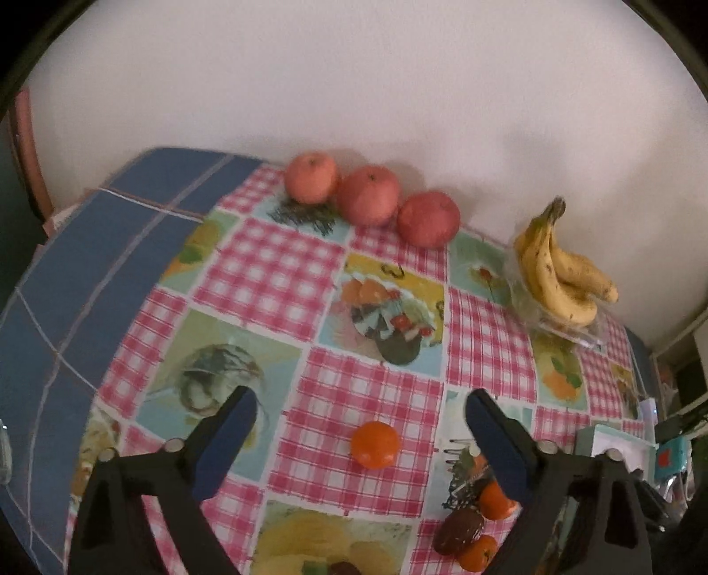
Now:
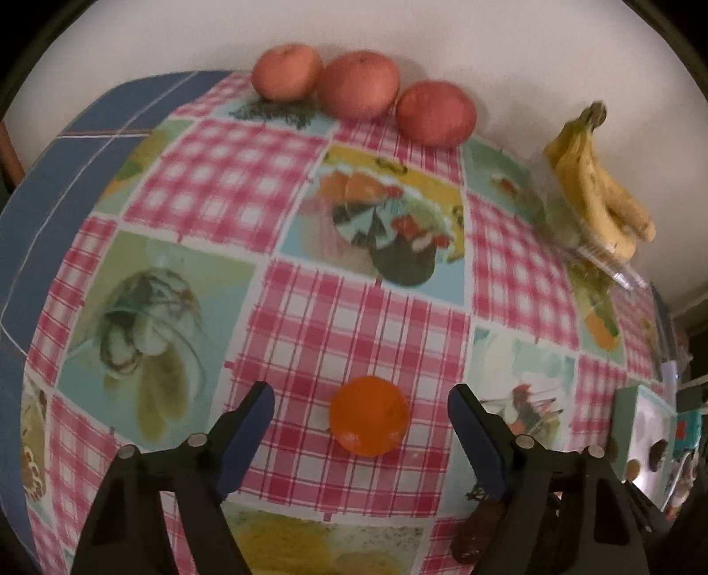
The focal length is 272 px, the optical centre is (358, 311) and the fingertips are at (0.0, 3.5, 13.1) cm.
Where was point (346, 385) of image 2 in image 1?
[360, 427]
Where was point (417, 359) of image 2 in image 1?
[406, 412]
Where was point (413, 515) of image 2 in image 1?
[404, 516]
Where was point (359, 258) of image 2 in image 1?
[369, 346]
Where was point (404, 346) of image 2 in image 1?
[397, 403]
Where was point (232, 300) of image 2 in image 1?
[286, 372]
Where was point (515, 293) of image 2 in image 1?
[481, 365]
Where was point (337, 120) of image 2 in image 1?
[352, 225]
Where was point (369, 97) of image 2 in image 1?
[377, 212]
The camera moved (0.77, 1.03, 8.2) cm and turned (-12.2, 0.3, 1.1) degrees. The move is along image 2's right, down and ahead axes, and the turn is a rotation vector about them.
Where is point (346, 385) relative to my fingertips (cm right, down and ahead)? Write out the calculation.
Same point in image 1: (360, 427)
Lens distortion: too large to triangulate
Depth by eye ≈ 11.0 cm
Right of the camera = (x − centre x) × depth / focal length = (346 − 358) × 11.0 / 272 = -0.5 cm
Down from the camera = (y − centre y) × depth / focal length = (385 − 311) × 11.0 / 272 = 3.0 cm
From the fingertips = (right, down, depth) − fingertips = (-0.5, 3.0, 11.0) − (0.0, 3.5, 13.1) = (-0.5, -0.5, -2.1) cm
Is that point where the fingertips would close? yes
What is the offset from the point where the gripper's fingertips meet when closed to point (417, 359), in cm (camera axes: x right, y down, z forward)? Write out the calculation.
Same point in image 1: (406, 412)
Lens distortion: too large to triangulate
Depth by eye ≈ 14.2 cm
Right of the camera = (x − centre x) × depth / focal length = (417 − 358) × 14.2 / 272 = 3.1 cm
Down from the camera = (y − centre y) × depth / focal length = (359 − 311) × 14.2 / 272 = 2.5 cm
From the fingertips = (right, down, depth) − fingertips = (3.1, 2.5, 14.2) − (0.0, 3.5, 13.1) = (3.1, -1.0, 1.1) cm
Is that point where the fingertips would close? maybe
